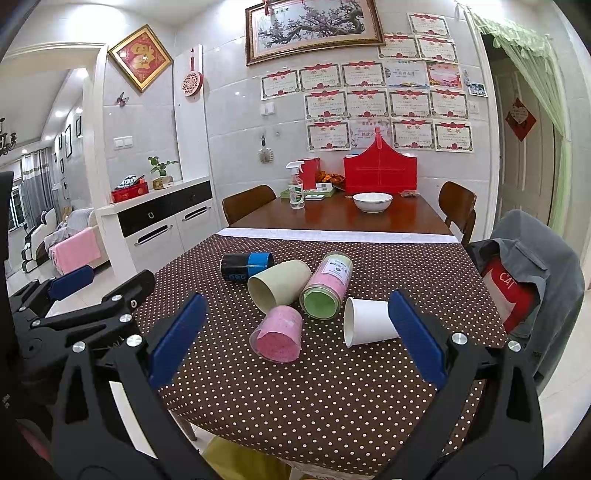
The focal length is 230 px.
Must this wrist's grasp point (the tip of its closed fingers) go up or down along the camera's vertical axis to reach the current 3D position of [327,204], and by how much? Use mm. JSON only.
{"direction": "up", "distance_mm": 155}

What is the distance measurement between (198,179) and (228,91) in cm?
73.4

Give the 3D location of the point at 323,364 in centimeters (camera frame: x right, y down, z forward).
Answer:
(3.6, 19.0, 27.5)

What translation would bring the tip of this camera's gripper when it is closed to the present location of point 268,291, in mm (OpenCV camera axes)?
(-56, 83, 292)

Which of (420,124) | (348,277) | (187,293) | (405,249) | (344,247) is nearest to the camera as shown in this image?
(348,277)

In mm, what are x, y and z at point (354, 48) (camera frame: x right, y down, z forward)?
(371, -1169, 1101)

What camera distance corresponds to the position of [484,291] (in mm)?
332

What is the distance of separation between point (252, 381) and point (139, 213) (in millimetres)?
1297

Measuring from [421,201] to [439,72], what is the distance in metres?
0.904

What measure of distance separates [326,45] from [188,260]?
4.891ft

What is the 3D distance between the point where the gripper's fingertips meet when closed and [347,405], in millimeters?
201

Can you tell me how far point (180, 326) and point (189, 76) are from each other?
207.5 centimetres

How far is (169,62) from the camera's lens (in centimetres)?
143.1

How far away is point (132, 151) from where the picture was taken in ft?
4.316

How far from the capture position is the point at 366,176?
1202 millimetres

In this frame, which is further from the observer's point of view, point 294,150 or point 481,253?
point 294,150

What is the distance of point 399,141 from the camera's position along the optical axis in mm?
1246

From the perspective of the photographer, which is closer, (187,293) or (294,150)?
(187,293)

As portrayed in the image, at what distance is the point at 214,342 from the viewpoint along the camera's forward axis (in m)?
0.327

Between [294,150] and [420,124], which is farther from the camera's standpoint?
[294,150]

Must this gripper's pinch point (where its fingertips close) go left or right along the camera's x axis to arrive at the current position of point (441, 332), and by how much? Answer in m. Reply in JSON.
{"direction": "right", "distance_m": 0.056}

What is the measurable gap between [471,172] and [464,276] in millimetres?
1165

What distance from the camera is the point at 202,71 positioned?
4.805 feet

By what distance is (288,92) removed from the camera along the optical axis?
4.446ft

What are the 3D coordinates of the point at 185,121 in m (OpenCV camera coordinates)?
(-0.967, -0.926, 1.651)

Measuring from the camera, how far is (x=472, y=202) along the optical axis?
2.420 ft

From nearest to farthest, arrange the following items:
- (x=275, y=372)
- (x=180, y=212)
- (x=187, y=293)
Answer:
(x=275, y=372) → (x=187, y=293) → (x=180, y=212)
